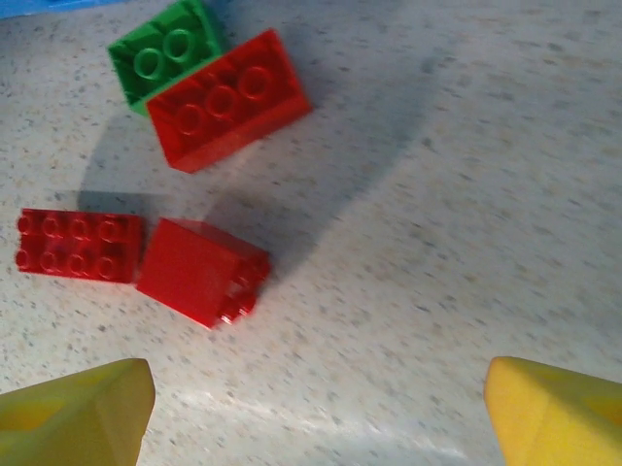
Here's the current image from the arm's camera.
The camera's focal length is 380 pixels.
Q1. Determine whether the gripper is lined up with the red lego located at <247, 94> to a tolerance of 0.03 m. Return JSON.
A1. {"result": false}

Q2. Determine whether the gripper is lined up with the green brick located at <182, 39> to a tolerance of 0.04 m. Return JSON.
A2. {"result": false}

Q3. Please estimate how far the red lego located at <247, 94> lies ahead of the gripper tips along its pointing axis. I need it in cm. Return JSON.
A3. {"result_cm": 9.3}

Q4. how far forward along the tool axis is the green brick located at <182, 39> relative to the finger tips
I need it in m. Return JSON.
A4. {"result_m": 0.114}

